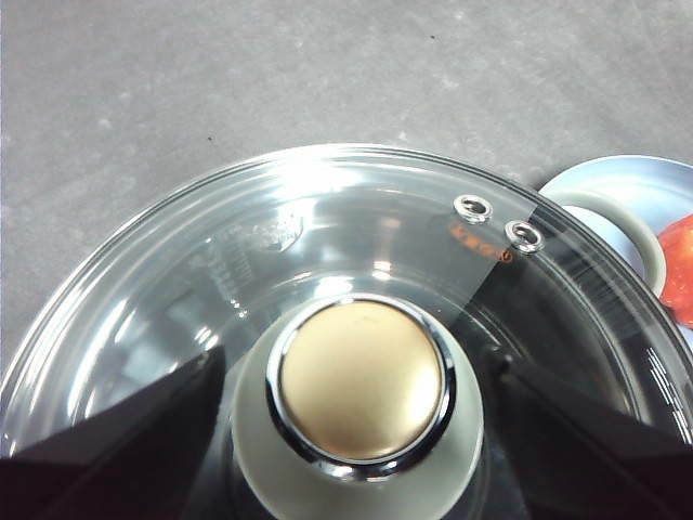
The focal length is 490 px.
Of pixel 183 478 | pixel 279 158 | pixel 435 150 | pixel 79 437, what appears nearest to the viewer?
pixel 79 437

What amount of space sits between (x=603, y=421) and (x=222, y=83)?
1.377ft

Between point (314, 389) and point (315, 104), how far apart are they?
343mm

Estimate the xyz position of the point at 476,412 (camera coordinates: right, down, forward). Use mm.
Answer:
(34, 42, 137)

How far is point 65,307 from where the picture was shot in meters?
0.186

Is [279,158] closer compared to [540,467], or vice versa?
[540,467]

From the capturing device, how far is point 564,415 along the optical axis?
9.2 centimetres

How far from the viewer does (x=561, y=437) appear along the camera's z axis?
9.3 cm

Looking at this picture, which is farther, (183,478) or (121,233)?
(121,233)

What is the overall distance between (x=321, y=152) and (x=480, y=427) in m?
0.138

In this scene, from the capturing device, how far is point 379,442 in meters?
0.114

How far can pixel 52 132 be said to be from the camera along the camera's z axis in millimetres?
405

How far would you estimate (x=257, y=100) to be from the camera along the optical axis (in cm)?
42.2

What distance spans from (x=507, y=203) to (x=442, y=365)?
0.360 ft

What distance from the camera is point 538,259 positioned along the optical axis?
0.207 meters

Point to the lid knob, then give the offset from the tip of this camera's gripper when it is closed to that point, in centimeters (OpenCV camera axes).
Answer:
(361, 379), offset (0.2, 0.3, -1.1)

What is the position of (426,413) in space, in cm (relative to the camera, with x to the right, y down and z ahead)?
(1.7, 3.7, 11.8)

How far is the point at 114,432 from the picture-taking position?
0.086 meters
